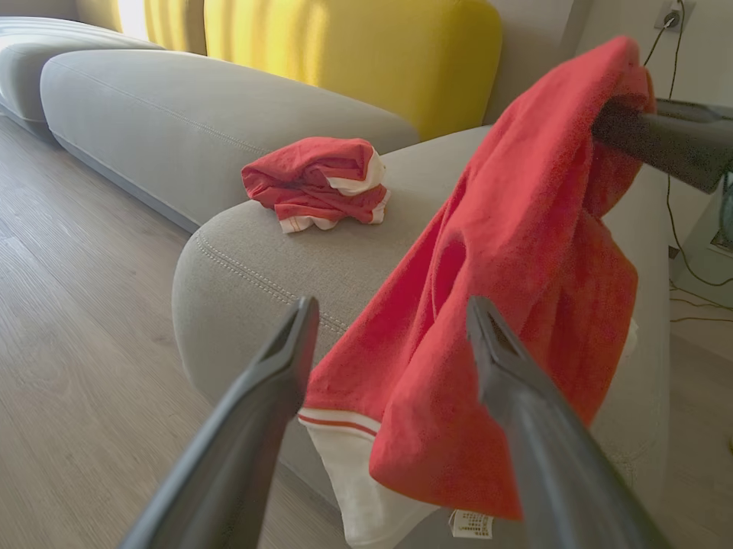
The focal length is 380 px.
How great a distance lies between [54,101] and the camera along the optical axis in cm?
119.6

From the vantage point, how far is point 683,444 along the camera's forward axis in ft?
2.217

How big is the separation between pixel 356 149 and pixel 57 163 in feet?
4.865

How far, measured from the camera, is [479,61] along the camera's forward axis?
3.444 feet

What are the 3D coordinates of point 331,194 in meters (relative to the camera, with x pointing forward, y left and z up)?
(0.439, 0.040, 0.094)

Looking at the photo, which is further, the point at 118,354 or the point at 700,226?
the point at 700,226

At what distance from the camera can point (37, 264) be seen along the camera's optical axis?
0.913m

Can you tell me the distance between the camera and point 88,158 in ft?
3.977

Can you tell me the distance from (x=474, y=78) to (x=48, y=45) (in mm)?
1449

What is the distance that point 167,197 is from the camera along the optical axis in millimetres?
946

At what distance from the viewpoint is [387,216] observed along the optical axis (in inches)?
18.23

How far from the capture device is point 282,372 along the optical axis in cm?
8.5

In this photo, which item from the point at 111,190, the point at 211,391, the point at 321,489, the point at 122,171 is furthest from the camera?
the point at 111,190

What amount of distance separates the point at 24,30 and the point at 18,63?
32.9 centimetres

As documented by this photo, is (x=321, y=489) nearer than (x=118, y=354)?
Yes

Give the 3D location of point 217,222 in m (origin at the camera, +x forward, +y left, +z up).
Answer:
(0.476, 0.183, 0.065)

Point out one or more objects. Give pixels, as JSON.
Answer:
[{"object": "hanging cloth", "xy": [495, 290]}]

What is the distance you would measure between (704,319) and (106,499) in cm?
145.6
